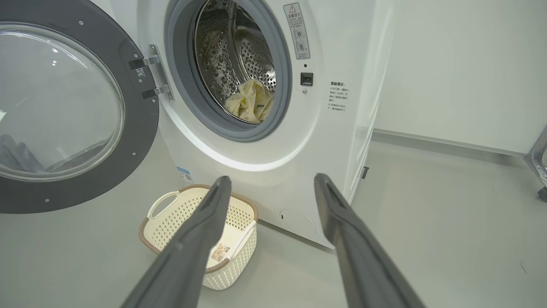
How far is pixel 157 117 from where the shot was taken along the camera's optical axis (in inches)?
21.76

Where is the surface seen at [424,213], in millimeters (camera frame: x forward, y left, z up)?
(663, -483, -195)

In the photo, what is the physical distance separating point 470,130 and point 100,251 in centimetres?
137.2

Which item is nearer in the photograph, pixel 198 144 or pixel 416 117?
pixel 198 144

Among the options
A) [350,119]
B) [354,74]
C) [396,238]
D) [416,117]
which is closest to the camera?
[354,74]

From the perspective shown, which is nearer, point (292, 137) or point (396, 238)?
point (292, 137)

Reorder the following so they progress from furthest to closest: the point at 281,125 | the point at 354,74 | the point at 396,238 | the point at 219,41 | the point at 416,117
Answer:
1. the point at 416,117
2. the point at 219,41
3. the point at 396,238
4. the point at 281,125
5. the point at 354,74

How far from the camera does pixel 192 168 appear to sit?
2.282 feet

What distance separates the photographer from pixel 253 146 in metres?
0.520

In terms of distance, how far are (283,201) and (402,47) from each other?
2.294ft

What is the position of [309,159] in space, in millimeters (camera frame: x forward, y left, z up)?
(427, -75, -14)

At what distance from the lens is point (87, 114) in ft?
1.406

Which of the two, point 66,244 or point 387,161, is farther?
point 387,161

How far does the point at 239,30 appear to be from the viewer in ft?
2.358

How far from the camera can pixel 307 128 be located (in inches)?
15.93

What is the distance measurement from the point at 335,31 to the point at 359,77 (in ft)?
0.235

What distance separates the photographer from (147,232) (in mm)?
542

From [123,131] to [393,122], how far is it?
0.961 meters

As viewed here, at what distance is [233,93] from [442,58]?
2.408ft

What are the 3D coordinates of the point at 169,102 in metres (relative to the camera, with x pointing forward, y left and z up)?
(0.578, 0.282, 0.139)

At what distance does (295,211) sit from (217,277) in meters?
0.231

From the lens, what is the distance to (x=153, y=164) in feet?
3.373

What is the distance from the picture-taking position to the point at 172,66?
504 mm
